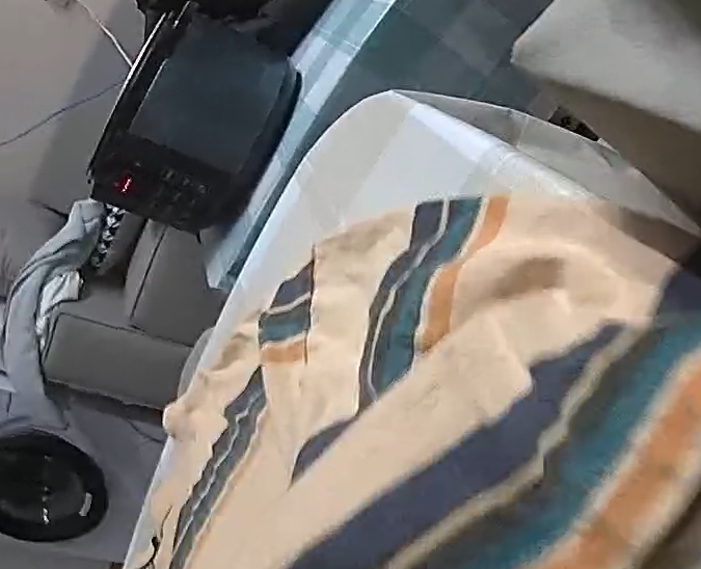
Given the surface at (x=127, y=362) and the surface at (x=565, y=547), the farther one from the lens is the surface at (x=127, y=362).
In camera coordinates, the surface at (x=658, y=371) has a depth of 11.9 cm.
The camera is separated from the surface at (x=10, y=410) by 180.4 cm.
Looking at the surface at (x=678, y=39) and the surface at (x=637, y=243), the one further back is the surface at (x=637, y=243).
